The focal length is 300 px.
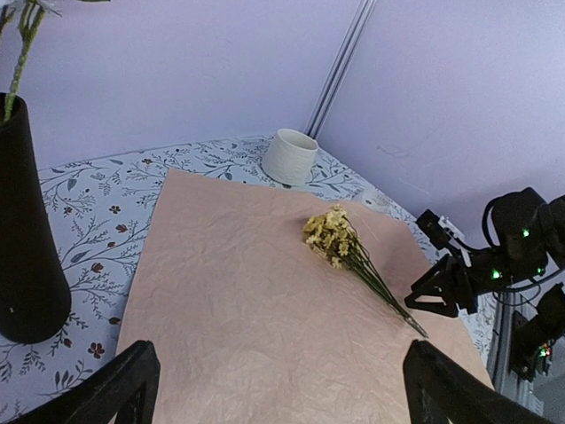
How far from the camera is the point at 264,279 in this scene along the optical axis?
1.272 ft

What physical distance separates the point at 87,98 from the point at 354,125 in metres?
0.682

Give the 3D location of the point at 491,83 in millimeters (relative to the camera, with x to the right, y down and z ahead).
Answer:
(496, -301, 553)

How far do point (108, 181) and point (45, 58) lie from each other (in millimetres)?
217

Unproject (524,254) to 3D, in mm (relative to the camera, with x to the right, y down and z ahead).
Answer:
(277, 49, 267)

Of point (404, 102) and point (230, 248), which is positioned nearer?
point (230, 248)

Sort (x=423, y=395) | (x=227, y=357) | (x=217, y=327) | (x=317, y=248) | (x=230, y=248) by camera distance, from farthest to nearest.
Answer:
(x=317, y=248)
(x=230, y=248)
(x=217, y=327)
(x=227, y=357)
(x=423, y=395)

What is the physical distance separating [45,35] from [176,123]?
307mm

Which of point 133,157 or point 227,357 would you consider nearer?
point 227,357

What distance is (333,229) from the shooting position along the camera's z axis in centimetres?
46.5

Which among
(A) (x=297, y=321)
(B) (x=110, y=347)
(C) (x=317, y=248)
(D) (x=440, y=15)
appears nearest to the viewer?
(B) (x=110, y=347)

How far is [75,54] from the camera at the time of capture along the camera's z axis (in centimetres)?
31.8

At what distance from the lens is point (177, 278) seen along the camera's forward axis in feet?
1.106

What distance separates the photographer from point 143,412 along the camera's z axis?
78mm

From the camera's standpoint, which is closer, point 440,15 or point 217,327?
point 217,327

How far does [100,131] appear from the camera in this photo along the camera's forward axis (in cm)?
43.0

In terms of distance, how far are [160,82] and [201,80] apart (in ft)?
0.285

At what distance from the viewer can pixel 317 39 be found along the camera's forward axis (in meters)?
0.664

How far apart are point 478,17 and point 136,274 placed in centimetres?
86.2

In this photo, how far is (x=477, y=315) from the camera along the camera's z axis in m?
0.484

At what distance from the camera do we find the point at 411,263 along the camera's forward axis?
0.543 meters

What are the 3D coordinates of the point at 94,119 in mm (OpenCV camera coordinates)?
(-303, -149, 407)

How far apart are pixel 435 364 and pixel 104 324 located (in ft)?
0.988
